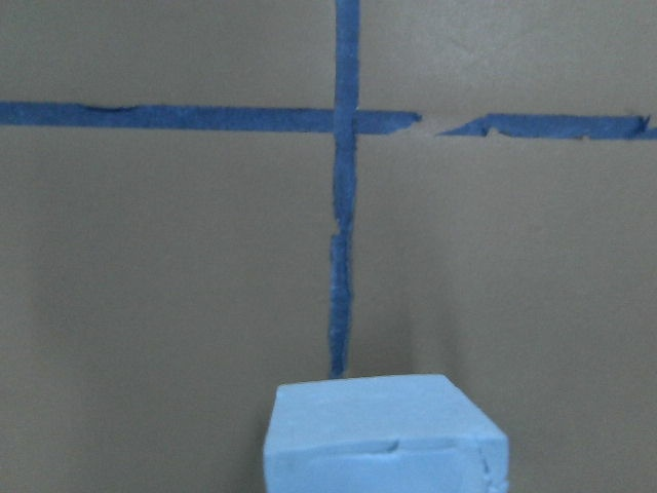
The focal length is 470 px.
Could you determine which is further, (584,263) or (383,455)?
(584,263)

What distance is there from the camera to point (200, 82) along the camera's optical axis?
0.657ft

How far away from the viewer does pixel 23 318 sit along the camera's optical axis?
19.7 centimetres

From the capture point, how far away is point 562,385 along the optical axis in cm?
20.0

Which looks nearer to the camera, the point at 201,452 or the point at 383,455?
the point at 383,455

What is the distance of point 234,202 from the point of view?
0.20 meters

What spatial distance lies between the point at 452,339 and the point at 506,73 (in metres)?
0.12

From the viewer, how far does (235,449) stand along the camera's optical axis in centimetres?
19.7

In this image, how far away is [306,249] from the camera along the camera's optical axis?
0.20 meters

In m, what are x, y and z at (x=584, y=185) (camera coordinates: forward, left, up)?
(0.202, -0.109, 0.025)

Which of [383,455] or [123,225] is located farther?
[123,225]

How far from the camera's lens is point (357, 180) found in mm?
201

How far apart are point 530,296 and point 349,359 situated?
3.18 inches

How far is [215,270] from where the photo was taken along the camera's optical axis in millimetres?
199

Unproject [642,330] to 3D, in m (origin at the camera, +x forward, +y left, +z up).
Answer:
(0.200, -0.132, -0.036)

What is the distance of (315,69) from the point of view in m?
0.20

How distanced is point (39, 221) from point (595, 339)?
0.783 ft

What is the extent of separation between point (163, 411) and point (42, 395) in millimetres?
50

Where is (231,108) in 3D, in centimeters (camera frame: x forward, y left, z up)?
(20.0, 4.1, 5.8)

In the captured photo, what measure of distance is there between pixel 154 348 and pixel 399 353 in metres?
0.10

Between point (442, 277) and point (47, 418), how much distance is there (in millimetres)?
174
